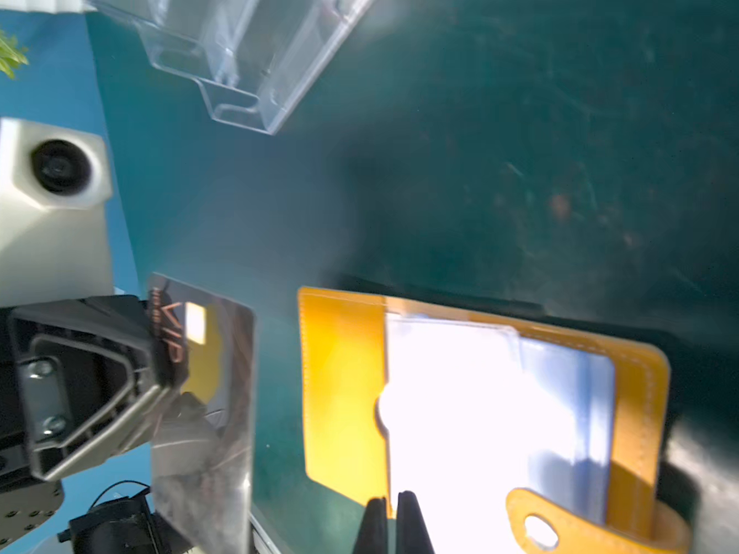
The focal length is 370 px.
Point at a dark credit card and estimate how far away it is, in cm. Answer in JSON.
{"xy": [213, 435], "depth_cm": 12.0}
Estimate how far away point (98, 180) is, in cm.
15.9
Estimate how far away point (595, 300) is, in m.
0.10
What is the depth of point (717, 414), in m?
0.09
